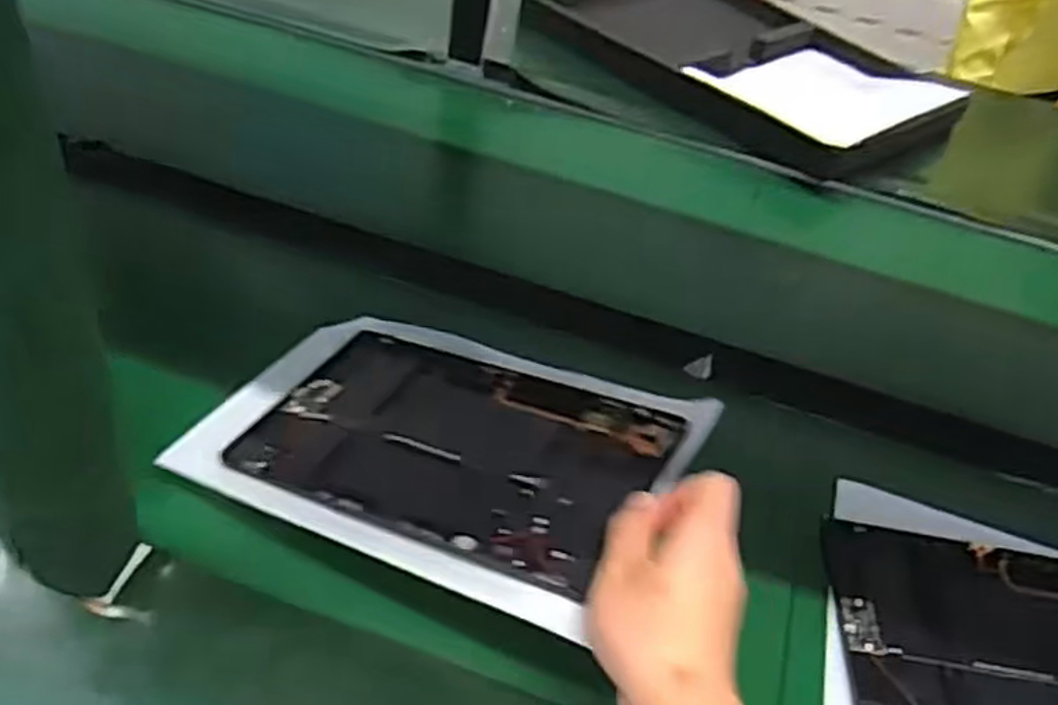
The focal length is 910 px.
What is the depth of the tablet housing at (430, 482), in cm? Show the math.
Edges: (224, 449), (589, 585)
True size ~ 23.3 cm
Size in the image = sqrt((589 - 224)**2 + (585 - 449)**2) = 390 px
Distance from the camera = focal length * true size / size in the image = 910 * 23.3 / 390 = 54.4 cm
